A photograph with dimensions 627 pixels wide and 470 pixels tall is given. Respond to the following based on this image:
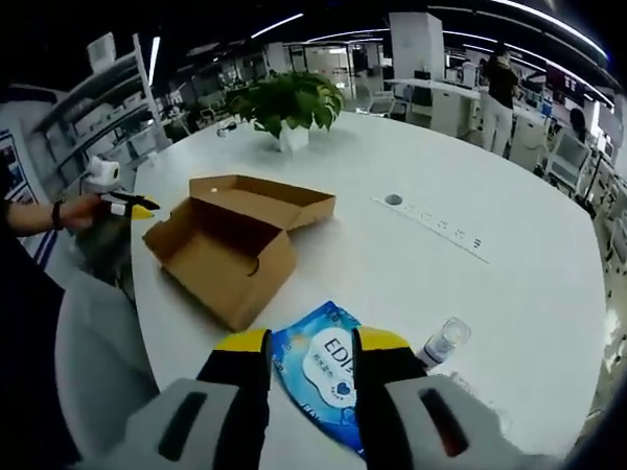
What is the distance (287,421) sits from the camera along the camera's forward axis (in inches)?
7.80

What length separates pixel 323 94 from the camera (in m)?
0.600

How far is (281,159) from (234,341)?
69.1 centimetres

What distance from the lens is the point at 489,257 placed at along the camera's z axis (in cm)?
31.6

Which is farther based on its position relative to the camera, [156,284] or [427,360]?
[156,284]

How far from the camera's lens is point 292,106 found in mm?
584

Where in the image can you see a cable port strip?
[435, 225]

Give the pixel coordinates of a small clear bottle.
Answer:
(443,342)

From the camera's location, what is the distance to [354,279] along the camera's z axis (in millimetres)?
342

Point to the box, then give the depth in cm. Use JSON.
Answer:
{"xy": [226, 247], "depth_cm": 42.2}

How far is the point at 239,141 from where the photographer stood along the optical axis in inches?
37.86

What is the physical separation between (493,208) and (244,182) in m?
0.637

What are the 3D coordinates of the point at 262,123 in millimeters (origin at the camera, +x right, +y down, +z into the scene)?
(-160, -354, 624)

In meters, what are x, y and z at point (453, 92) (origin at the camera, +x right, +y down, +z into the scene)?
(1.740, -1.761, 1.886)

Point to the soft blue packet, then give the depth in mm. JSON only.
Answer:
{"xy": [324, 372], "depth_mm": 211}

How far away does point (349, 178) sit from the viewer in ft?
1.831

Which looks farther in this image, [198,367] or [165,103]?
[165,103]

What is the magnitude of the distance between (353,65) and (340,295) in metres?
6.335

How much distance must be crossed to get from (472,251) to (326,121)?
544 mm

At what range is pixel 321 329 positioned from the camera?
0.828 ft

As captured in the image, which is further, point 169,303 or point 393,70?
point 393,70

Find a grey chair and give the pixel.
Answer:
(100, 352)
